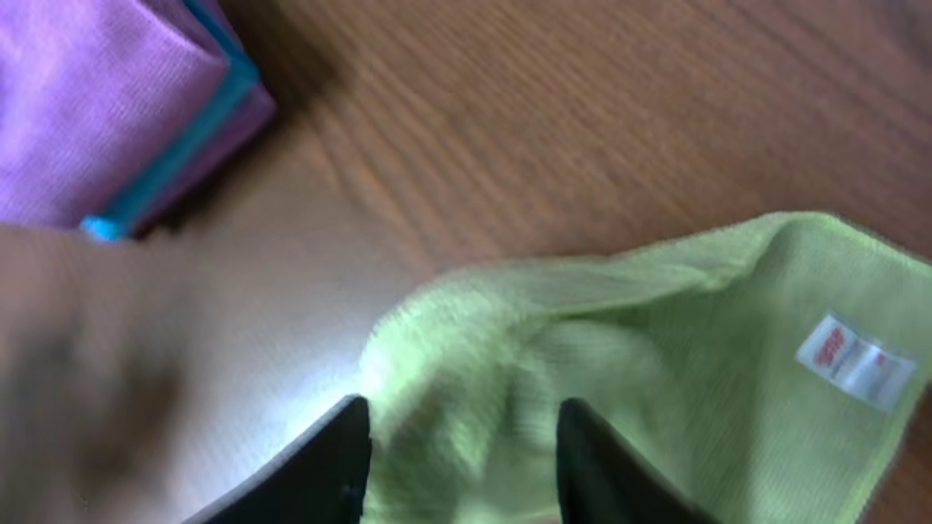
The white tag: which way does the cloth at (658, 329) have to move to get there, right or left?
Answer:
Right.
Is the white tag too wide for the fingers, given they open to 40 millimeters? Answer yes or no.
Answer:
No.
